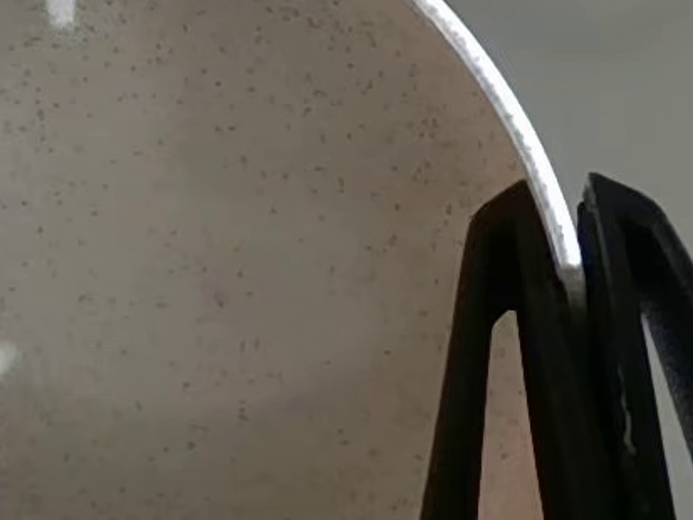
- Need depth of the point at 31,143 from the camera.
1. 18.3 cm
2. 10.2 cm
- 1
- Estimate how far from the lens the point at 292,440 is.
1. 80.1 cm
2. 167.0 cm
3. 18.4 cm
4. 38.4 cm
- 3
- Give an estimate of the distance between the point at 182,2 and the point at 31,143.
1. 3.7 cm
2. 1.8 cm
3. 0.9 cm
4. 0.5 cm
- 1
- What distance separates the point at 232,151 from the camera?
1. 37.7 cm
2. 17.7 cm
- 2
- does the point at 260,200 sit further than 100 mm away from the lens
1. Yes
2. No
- 1
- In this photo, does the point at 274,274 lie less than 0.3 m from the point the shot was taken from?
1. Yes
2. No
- 1
